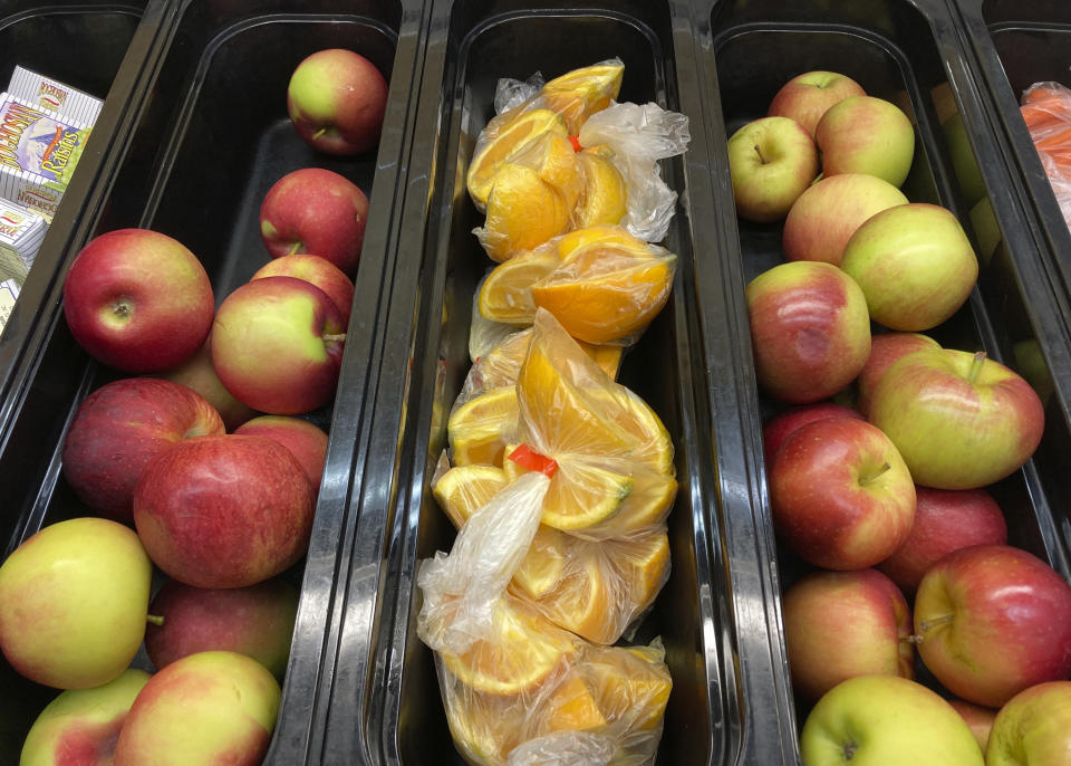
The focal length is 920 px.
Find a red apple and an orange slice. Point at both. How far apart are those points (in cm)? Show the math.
Red apple: at (223, 510), depth: about 34.4 cm
Orange slice: at (606, 291), depth: about 40.4 cm
Offset in the image plane: about 17.2 cm
Depth offset = 40.4 - 34.4 = 6.0 cm
Distance = sqrt(offset in the image plane^2 + depth offset^2) = sqrt(17.2^2 + 6.0^2) = 18.2 cm
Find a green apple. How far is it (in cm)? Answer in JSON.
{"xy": [957, 418], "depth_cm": 37.3}
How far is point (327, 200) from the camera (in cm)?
48.8
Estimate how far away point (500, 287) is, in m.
0.429
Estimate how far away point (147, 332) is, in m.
0.409
